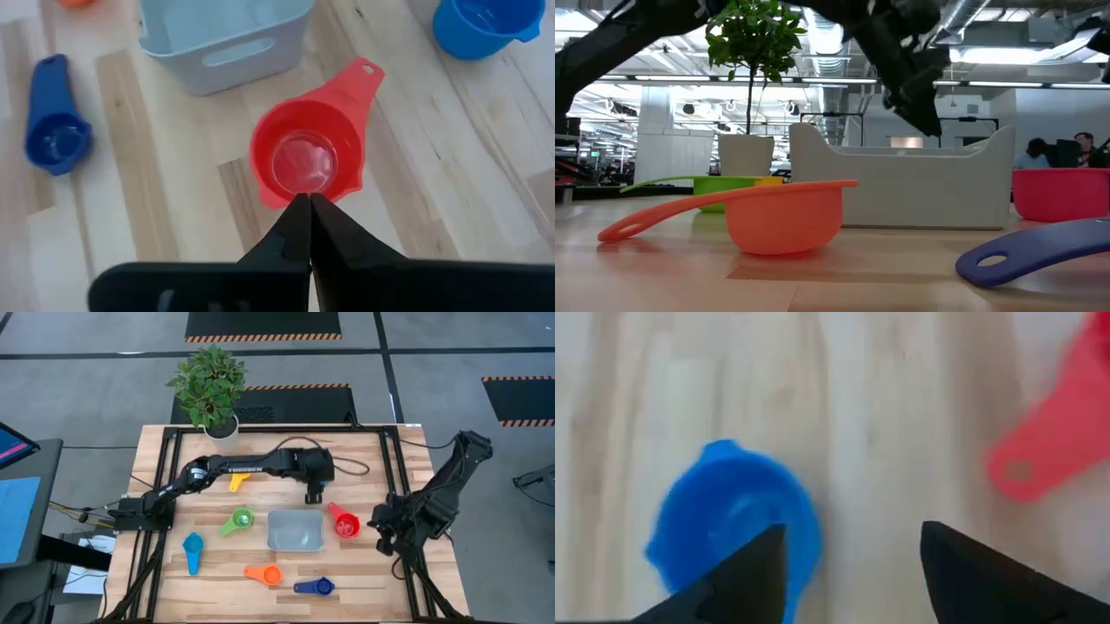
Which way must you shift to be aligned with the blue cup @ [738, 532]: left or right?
left

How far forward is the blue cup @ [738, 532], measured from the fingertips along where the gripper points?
11.7cm

